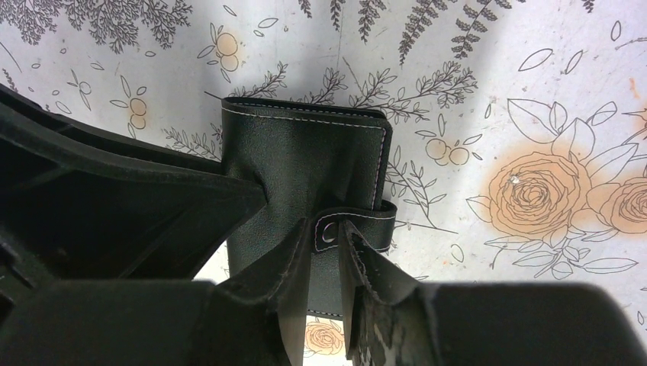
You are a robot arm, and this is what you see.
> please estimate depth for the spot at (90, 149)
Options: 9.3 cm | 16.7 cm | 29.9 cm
9.3 cm
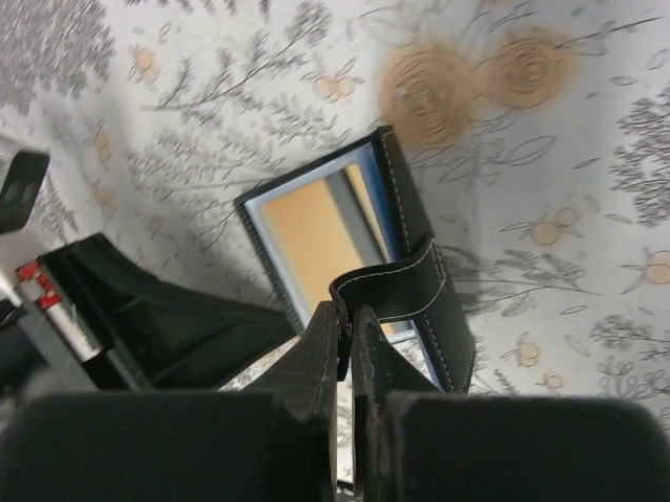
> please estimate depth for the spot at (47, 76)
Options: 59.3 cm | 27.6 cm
27.6 cm
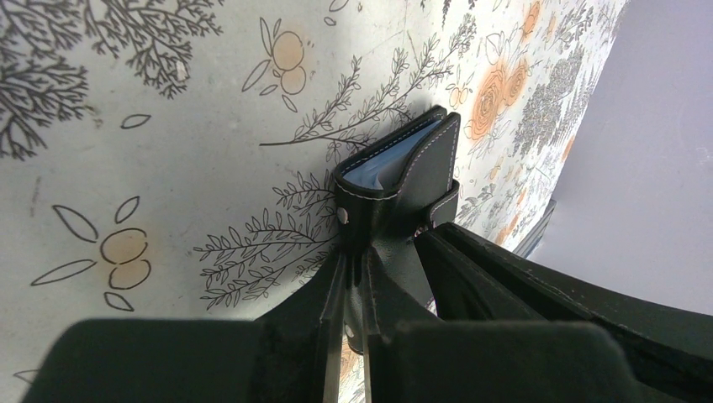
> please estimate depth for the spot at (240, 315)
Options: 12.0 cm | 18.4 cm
12.0 cm
